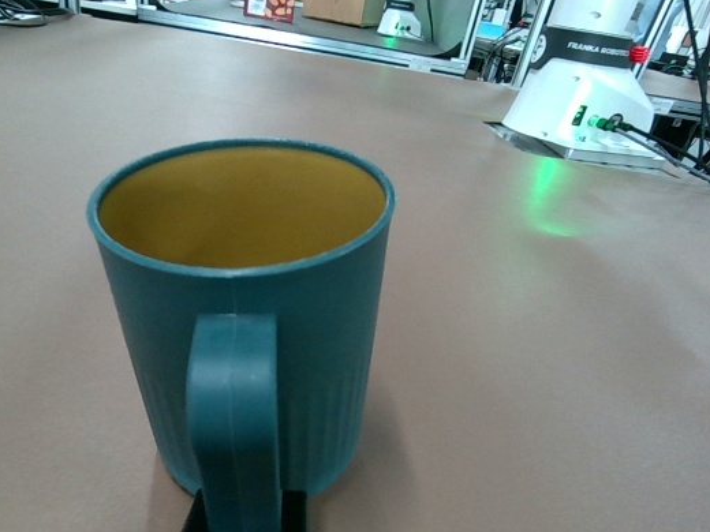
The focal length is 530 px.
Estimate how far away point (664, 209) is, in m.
0.57
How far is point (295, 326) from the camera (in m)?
0.12
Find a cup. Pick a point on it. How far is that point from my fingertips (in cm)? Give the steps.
Where the fingertips would meet: at (250, 521), depth ~ 16.4 cm
Cup: at (242, 247), depth ~ 17.6 cm
Ahead = object depth - fingertip depth = 17.6 - 16.4 = 1.2 cm
Right of the fingertips ~ -0.4 cm
Down from the fingertips ~ -8.7 cm
Total distance = sqrt(ahead**2 + right**2 + down**2) = sqrt(1.2**2 + (-0.4)**2 + (-8.7)**2) = 8.8 cm
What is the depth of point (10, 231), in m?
0.32
